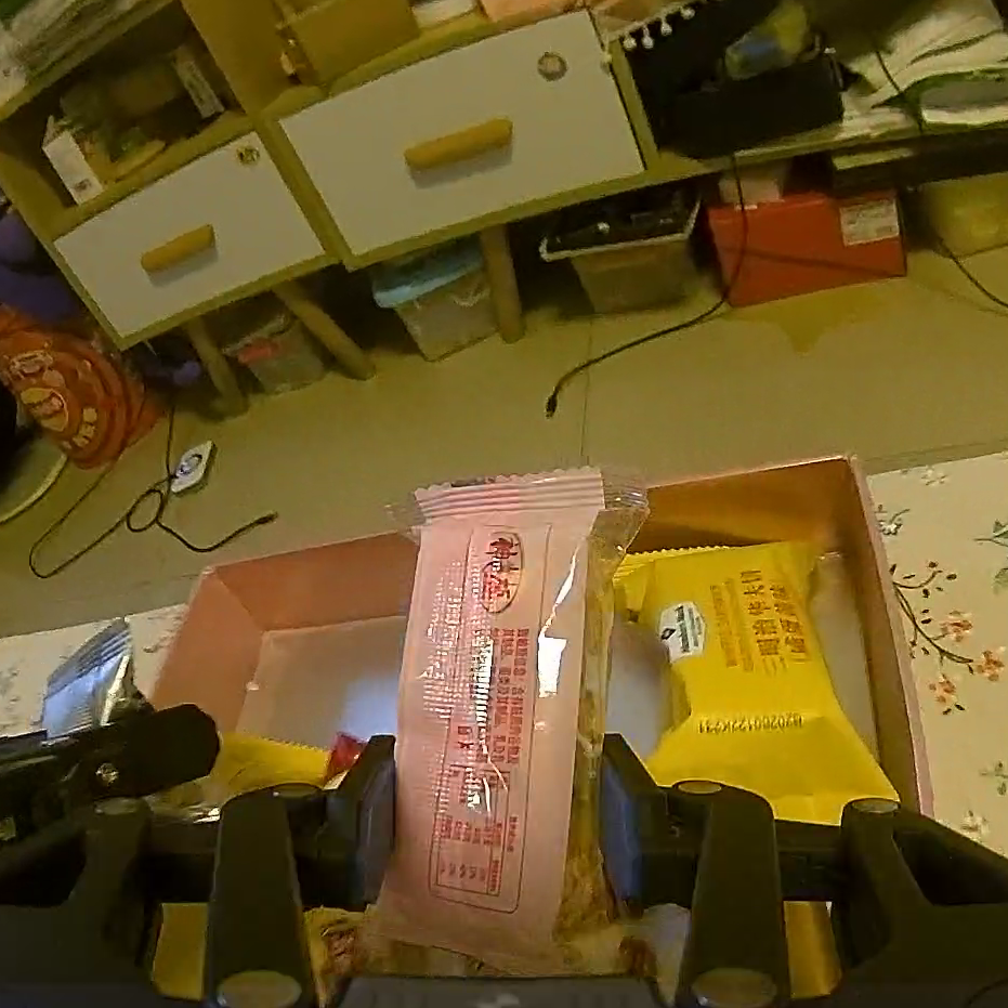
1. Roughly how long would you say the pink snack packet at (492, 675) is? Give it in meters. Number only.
0.081
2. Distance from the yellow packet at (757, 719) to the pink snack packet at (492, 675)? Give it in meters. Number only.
0.080
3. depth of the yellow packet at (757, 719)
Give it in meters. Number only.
0.178
